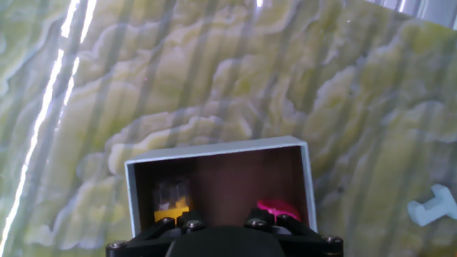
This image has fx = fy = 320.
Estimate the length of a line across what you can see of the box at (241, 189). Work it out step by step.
Physical size: about 14.4 cm
Endpoints: (129, 201), (312, 182)
Apparent size = sqrt((312 - 129)^2 + (201 - 182)^2) = 184 px
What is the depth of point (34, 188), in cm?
32.5
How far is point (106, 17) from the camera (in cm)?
32.0
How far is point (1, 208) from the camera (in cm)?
32.6
